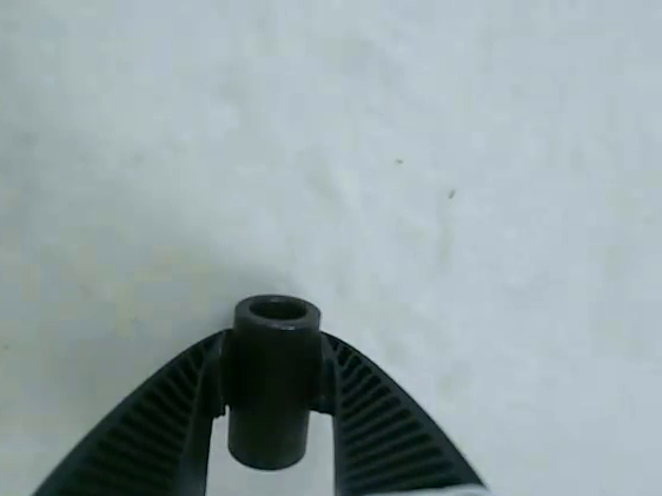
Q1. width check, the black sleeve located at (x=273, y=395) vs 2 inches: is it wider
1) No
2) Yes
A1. 1

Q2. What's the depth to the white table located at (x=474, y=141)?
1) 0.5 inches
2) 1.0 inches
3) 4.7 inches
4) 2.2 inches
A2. 3

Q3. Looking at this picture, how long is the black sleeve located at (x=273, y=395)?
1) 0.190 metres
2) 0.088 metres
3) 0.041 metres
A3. 3

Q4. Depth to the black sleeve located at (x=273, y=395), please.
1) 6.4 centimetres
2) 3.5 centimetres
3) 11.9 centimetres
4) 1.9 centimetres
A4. 3

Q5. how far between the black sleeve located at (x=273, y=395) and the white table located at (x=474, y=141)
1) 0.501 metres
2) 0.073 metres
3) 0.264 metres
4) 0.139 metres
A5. 2

